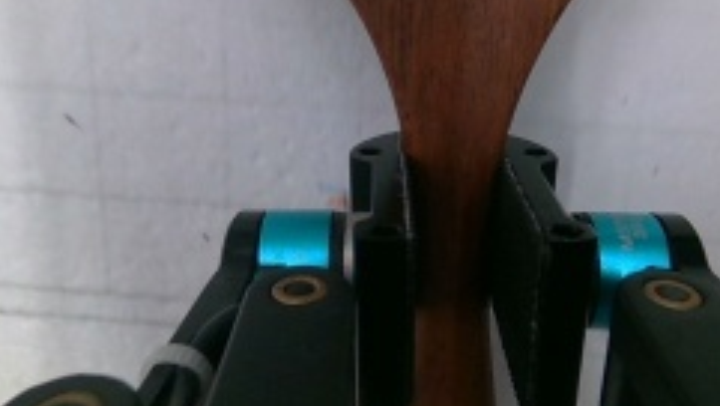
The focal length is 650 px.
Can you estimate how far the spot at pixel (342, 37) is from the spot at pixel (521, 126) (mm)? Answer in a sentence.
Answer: The spot at pixel (521, 126) and the spot at pixel (342, 37) sit about 34 mm from each other.
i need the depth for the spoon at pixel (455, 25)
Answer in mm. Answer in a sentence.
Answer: Measured from the camera, the spoon at pixel (455, 25) is 78 mm away.
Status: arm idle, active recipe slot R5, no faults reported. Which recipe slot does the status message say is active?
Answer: The active recipe slot is R5.
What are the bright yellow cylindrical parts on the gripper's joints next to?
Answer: The cylindrical parts are actually bright blue, not yellow, and they sit next to the black parts of the gripper.
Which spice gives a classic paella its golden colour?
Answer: Saffron
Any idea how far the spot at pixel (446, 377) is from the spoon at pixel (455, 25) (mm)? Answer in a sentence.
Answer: From the spot at pixel (446, 377) to the spoon at pixel (455, 25) it is 46 mm.
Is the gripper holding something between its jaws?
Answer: Yes, something is held between its jaws.
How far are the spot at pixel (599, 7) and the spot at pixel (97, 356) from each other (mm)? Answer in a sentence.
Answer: The vector from the spot at pixel (599, 7) to the spot at pixel (97, 356) has a length of 115 mm.
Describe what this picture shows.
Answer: A black gripper with blue metallic parts has a brown wooden utensil between its jaws, against a pale surface with faint lines.
